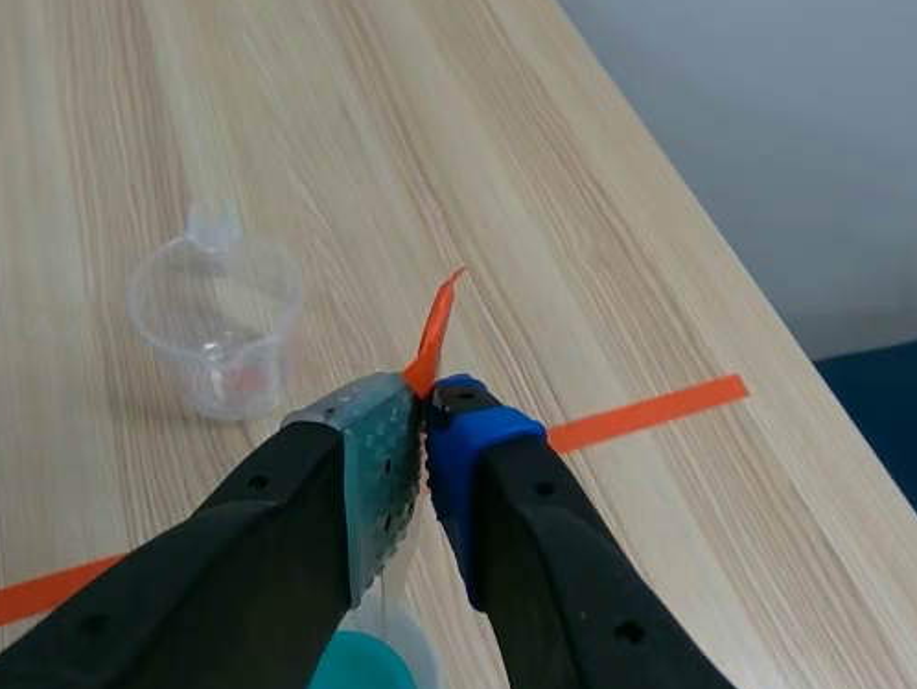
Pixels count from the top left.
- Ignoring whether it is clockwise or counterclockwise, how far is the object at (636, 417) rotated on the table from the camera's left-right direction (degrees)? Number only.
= 20
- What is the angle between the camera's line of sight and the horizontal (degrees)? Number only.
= 56
